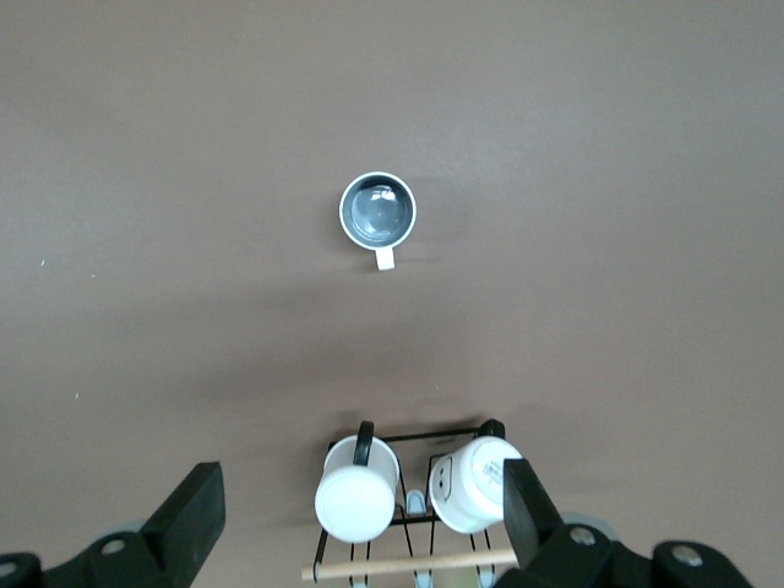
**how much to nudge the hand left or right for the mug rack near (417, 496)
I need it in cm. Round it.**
4 cm right.

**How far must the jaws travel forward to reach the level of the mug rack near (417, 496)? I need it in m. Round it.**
Roughly 0.33 m.

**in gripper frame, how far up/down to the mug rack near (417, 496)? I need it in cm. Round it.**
20 cm down.

